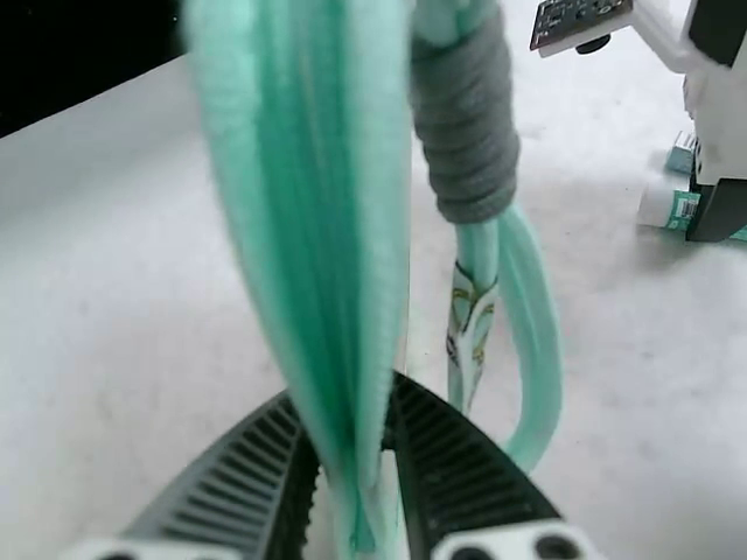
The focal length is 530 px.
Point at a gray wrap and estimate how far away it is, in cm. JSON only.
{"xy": [460, 98], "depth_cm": 9.7}
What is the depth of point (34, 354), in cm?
29.3
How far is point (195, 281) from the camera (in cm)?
30.5
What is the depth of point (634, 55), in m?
0.357
